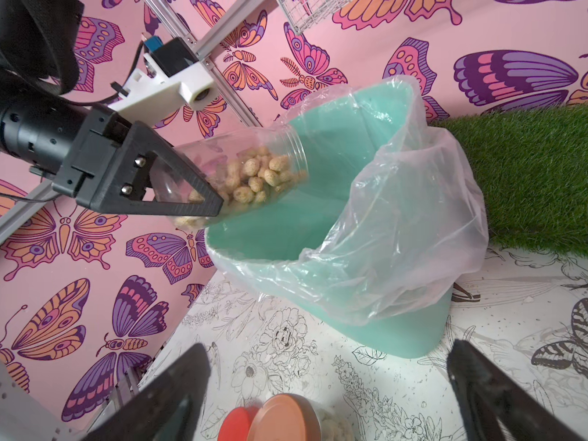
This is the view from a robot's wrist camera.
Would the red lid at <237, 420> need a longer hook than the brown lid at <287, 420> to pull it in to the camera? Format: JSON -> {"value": "yes"}
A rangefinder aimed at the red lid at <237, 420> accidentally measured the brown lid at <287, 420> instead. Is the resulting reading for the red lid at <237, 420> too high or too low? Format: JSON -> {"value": "too low"}
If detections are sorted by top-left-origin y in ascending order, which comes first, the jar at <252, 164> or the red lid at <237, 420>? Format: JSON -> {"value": "the jar"}
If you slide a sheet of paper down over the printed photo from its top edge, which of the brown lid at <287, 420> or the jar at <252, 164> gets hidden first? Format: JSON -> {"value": "the jar"}
